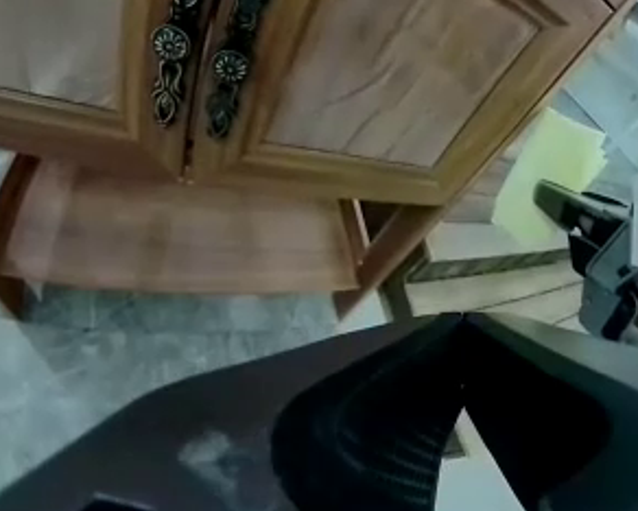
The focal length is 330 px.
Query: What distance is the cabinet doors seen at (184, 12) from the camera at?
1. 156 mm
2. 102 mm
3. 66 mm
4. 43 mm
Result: 1
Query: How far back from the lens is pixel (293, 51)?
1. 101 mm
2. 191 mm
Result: 2
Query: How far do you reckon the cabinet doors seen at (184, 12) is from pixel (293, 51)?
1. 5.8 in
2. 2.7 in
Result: 2
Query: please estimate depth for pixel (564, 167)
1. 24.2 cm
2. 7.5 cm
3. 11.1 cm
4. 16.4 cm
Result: 1
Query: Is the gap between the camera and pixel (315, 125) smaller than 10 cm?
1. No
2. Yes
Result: 1
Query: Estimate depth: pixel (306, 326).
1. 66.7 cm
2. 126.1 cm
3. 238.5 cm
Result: 1
